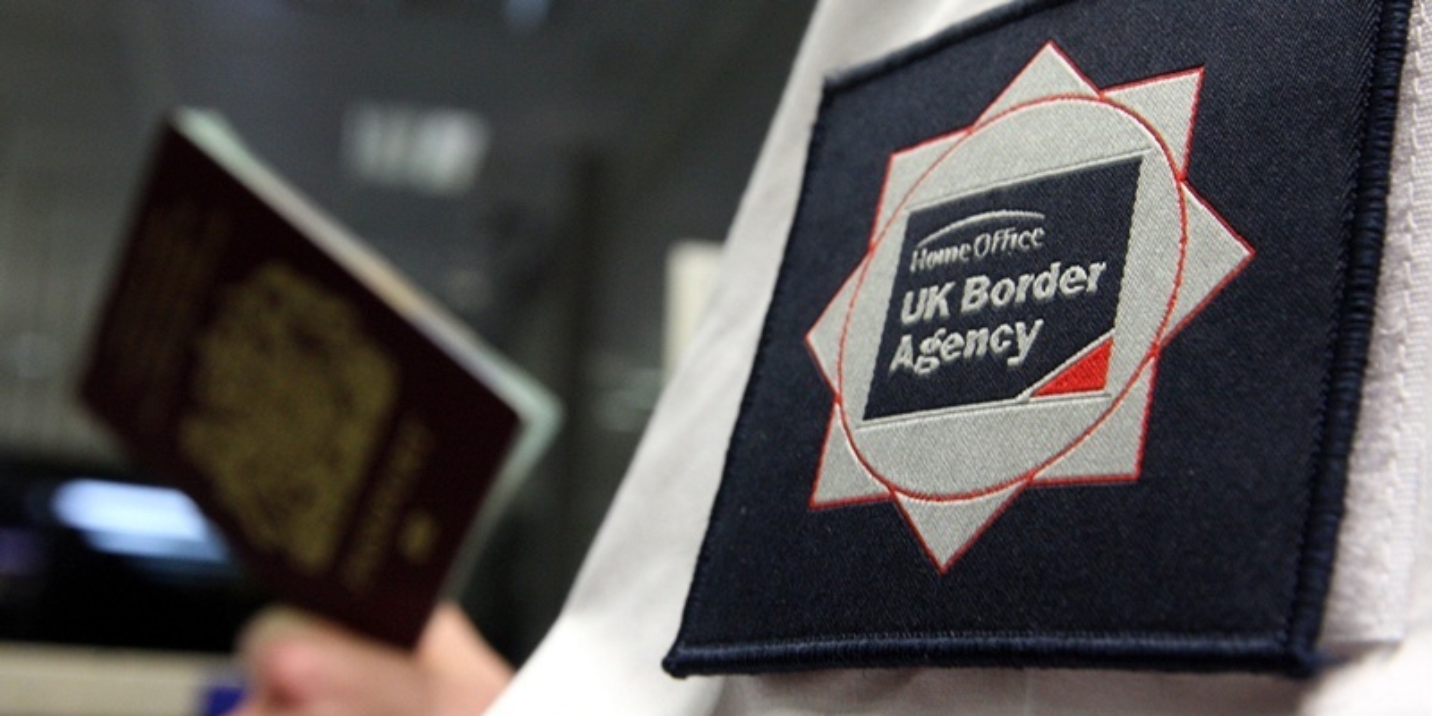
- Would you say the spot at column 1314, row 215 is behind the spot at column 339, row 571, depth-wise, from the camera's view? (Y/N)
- N
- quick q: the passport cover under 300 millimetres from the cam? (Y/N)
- N
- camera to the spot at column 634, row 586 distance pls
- 385 millimetres
